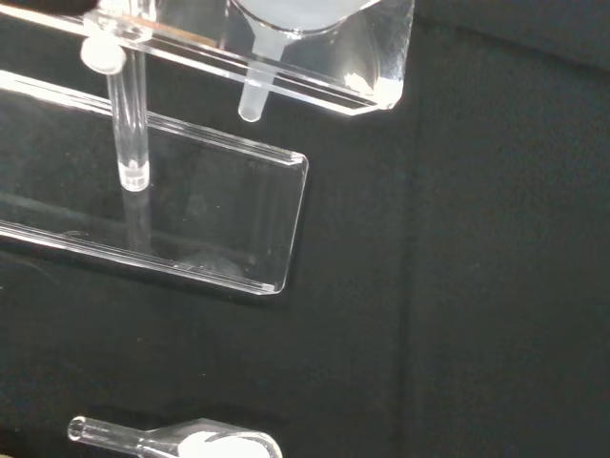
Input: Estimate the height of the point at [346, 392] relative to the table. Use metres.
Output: Roughly 0.000 m
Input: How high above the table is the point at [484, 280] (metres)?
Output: Roughly 0.000 m
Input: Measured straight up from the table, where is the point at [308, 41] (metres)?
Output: Roughly 0.185 m
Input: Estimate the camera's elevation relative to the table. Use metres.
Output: Roughly 0.325 m
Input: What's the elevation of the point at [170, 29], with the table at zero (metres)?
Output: Roughly 0.182 m
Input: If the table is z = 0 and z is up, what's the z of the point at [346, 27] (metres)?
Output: Roughly 0.186 m
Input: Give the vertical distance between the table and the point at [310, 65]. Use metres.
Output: Roughly 0.185 m
